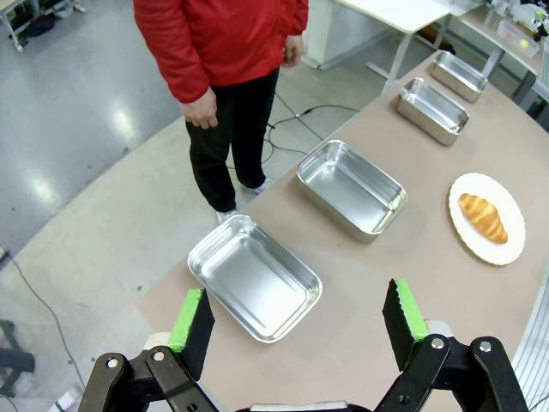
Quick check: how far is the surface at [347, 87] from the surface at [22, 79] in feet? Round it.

10 ft

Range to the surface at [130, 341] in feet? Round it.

4 ft

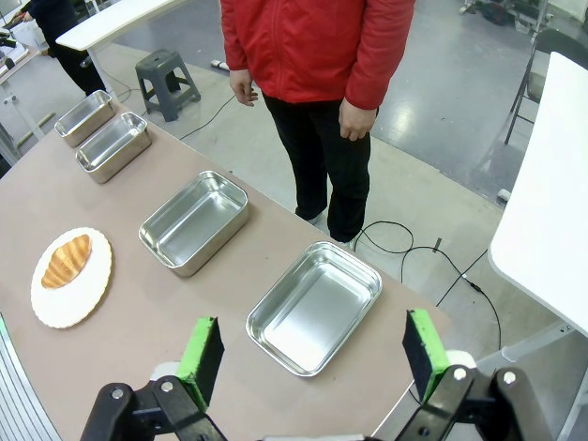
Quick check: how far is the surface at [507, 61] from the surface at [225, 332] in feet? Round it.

10 ft

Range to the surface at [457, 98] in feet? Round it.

7 ft

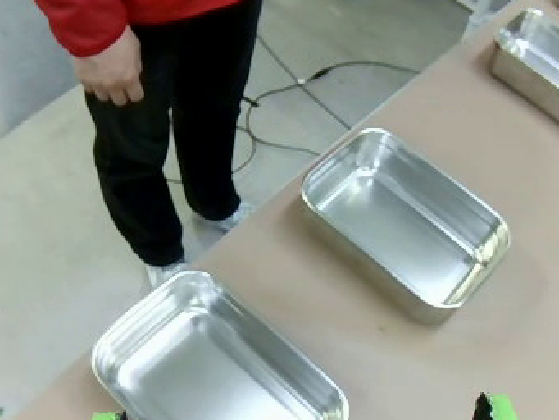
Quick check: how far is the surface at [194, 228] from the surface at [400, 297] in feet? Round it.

4 ft

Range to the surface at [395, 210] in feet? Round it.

2 ft

